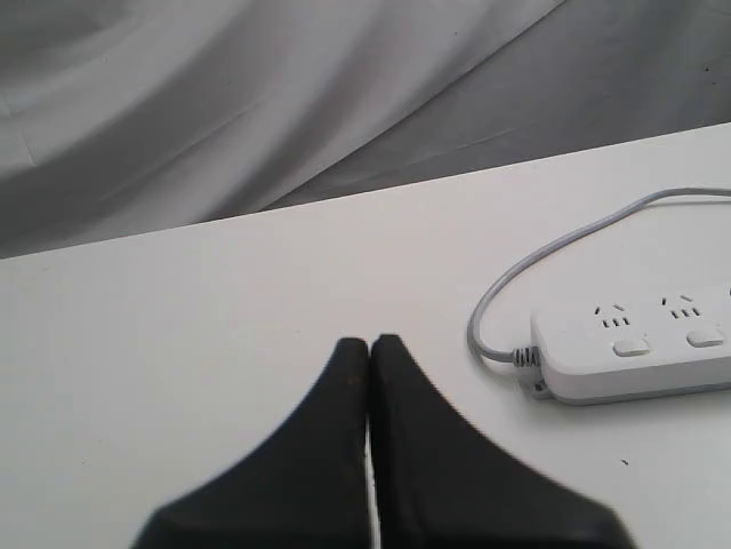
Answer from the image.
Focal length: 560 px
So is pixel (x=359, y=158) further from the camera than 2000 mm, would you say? No
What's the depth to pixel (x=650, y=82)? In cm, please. ~120.3 cm
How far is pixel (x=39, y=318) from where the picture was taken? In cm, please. ~58.7 cm
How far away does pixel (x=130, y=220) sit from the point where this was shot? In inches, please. ~47.8 in
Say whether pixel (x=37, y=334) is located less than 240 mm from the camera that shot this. No
